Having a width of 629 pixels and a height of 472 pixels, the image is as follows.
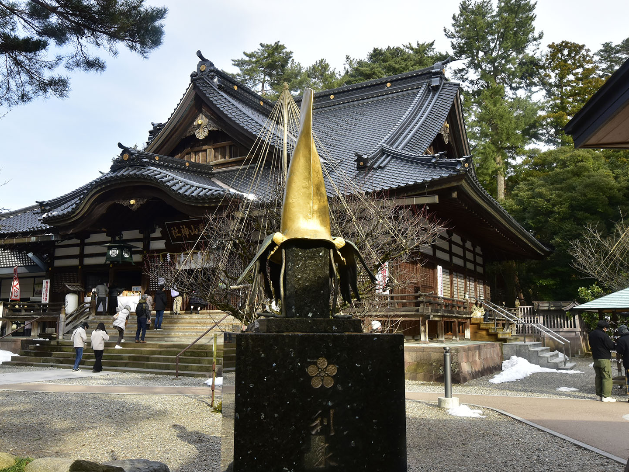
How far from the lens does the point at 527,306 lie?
22949 mm

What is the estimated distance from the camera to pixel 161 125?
75.3ft

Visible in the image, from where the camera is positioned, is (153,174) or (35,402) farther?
(153,174)

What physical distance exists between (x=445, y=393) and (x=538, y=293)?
70.4 feet

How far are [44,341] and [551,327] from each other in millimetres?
17705

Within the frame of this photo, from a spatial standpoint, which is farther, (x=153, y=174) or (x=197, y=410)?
(x=153, y=174)

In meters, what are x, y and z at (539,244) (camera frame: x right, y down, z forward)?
(9.02, 0.32, 22.26)

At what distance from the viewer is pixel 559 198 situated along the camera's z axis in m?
25.7

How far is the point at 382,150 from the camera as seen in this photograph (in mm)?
16530

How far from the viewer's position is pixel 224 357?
13.0 feet

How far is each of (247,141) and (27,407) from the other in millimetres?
12104

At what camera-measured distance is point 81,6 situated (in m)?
5.63

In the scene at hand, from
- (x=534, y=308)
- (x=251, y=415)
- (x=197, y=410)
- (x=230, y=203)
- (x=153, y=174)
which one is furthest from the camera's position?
(x=534, y=308)

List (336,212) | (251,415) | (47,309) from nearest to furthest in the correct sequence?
(251,415) < (336,212) < (47,309)

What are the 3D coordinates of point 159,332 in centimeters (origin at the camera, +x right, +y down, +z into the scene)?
(-448, 279, 1536)

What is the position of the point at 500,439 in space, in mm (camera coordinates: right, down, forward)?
(2236, 2450, 6659)

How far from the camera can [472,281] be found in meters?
22.7

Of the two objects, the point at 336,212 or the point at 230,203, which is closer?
the point at 336,212

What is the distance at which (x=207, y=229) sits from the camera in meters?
10.9

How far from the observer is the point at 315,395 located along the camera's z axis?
132 inches

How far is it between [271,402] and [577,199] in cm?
2514

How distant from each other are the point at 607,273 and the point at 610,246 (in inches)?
37.0

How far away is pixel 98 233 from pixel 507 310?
15.9 meters
